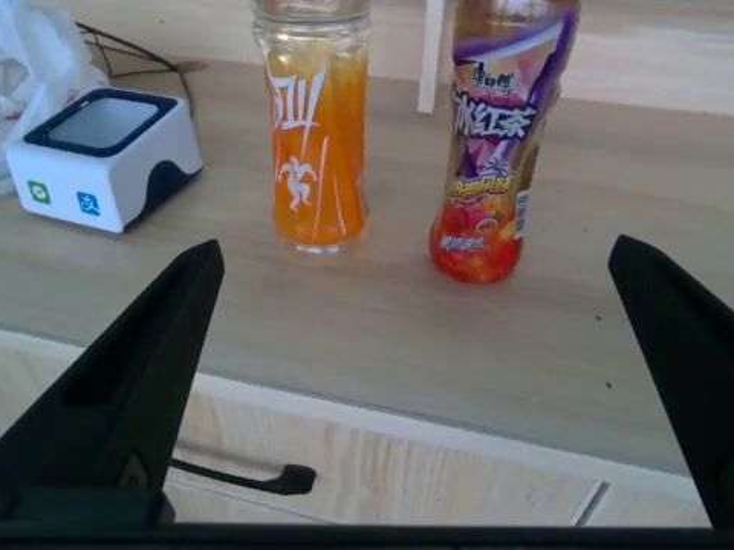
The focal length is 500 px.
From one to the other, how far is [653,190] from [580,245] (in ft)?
0.421

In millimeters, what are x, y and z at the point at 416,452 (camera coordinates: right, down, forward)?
(28, 101, 283)

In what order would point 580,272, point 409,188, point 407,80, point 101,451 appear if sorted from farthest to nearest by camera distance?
point 407,80 → point 409,188 → point 580,272 → point 101,451

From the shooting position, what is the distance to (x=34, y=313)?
1.101 feet

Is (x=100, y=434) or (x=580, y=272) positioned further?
(x=580, y=272)

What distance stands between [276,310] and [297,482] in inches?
4.49

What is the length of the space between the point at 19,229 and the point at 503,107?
0.378 metres

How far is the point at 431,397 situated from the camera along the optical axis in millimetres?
282

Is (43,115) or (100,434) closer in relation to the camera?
(100,434)

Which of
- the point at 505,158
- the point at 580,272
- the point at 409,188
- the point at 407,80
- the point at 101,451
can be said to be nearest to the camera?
the point at 101,451

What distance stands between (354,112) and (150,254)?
0.191 meters

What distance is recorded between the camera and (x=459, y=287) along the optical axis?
0.352 metres

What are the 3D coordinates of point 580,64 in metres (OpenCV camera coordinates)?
(0.253, -0.250, 0.585)

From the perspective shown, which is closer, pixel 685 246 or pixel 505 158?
pixel 505 158

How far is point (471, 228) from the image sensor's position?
320 mm

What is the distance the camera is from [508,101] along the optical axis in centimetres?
25.8

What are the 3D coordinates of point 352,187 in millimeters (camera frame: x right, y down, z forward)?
(-9, -59, 336)

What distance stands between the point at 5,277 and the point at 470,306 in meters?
0.327

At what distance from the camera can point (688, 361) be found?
0.091 m

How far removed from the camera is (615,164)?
490mm

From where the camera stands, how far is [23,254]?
381 mm

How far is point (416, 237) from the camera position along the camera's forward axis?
1.298 feet

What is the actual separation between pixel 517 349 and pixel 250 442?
18.1 centimetres
